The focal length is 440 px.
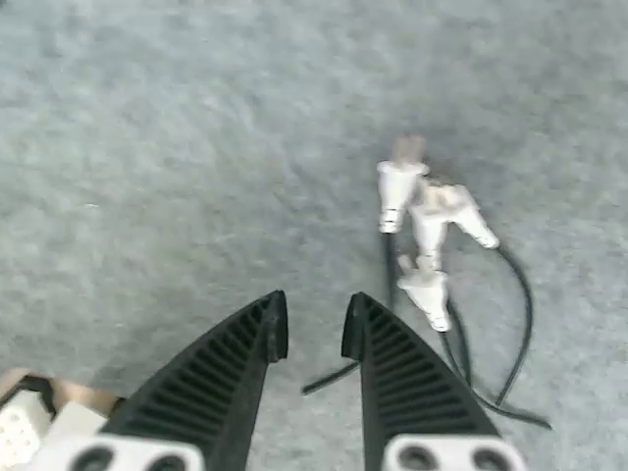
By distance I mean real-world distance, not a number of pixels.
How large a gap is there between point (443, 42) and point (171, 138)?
0.142 m

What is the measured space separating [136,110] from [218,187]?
0.052 meters

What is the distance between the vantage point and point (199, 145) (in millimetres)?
220

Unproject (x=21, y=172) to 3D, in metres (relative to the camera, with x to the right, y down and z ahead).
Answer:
(-0.147, -0.031, 0.215)

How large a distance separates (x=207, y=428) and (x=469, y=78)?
0.680 ft

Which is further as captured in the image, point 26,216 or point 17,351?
point 17,351

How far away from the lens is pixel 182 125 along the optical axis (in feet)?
0.711

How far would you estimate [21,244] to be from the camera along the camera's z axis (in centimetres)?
22.5

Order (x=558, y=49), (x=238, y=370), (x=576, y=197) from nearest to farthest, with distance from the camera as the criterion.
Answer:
(x=238, y=370) → (x=558, y=49) → (x=576, y=197)

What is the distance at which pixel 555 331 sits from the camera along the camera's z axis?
0.279m

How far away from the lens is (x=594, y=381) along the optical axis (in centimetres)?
29.6

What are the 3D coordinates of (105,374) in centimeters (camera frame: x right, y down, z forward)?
(-12.3, 7.8, 25.1)

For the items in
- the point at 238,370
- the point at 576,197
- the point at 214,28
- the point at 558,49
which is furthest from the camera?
the point at 576,197

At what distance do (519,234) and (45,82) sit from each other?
256mm

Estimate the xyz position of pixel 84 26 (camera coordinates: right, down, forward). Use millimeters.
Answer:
(-107, -94, 199)

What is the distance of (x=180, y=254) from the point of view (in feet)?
0.772

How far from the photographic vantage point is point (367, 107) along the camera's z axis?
0.223 m

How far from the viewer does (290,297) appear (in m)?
0.250

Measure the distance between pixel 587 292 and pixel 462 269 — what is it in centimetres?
8.3

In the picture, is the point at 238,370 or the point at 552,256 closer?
the point at 238,370

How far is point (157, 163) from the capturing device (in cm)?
22.1

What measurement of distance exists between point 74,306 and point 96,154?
0.274 ft

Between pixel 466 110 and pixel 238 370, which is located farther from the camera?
pixel 466 110
